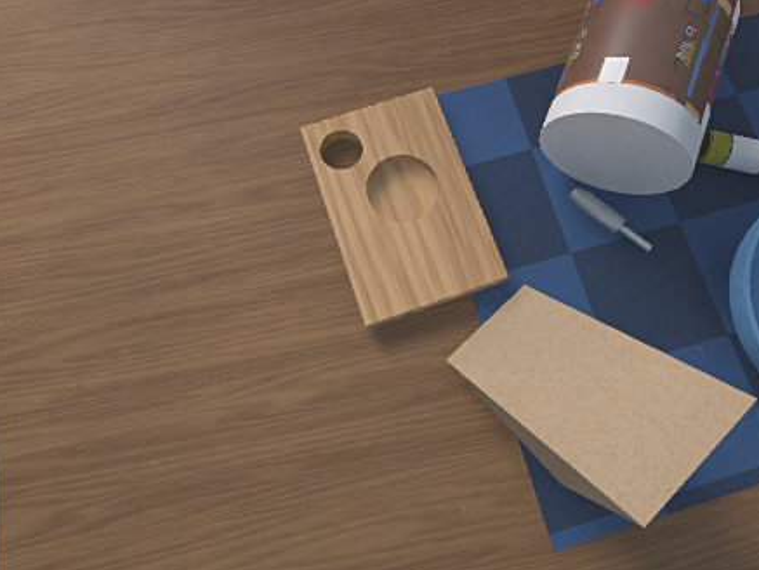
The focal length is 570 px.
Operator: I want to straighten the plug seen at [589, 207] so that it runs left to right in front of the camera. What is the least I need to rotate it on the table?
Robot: 40°
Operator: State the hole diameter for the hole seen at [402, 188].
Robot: 35 mm
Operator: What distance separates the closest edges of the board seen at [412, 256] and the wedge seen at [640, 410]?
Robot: 7 mm
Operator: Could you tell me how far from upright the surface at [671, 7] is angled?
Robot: 85°
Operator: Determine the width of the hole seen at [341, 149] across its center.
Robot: 22 mm
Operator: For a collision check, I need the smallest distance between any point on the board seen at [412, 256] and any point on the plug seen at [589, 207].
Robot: 44 mm
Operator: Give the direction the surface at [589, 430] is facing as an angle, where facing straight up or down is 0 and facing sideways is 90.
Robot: 51°
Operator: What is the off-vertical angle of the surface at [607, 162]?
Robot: 0°
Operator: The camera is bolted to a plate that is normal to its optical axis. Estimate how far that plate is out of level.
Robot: 12°
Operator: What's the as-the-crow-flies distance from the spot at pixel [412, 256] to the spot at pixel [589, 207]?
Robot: 90 mm
